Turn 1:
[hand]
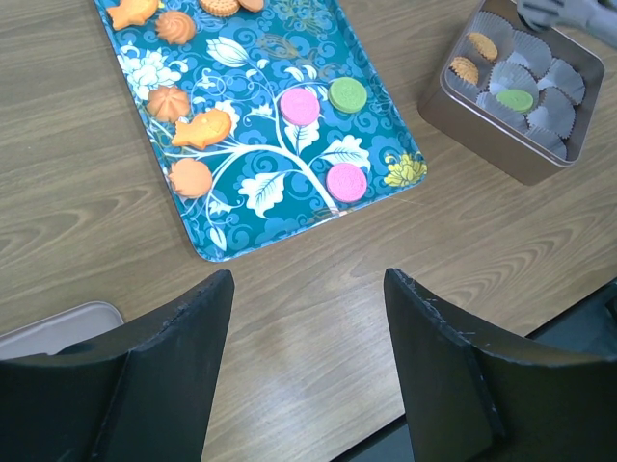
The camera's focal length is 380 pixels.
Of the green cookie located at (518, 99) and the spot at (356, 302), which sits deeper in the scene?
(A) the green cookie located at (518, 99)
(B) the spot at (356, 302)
(A)
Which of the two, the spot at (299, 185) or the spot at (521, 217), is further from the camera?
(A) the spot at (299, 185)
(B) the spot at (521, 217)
(B)
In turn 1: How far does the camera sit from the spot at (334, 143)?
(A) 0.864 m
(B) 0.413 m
(B)
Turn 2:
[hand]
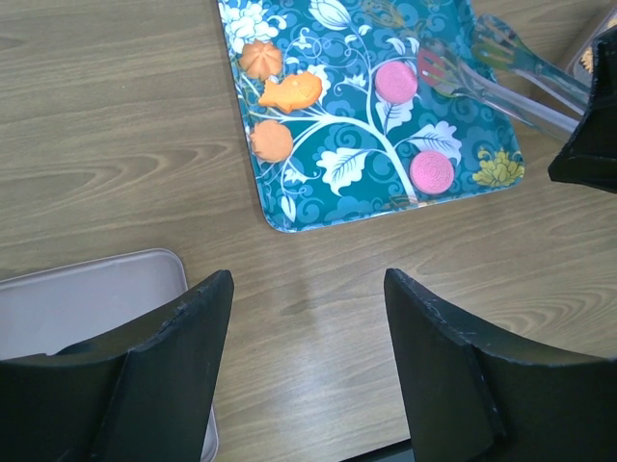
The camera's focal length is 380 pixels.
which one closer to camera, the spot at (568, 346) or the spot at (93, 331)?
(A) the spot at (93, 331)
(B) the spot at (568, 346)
(A)
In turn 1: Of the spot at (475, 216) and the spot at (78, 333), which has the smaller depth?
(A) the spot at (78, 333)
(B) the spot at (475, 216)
(A)
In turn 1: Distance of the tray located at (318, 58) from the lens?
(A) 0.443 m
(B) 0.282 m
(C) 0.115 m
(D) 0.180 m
(A)
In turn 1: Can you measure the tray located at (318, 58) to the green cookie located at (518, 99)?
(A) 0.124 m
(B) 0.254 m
(B)
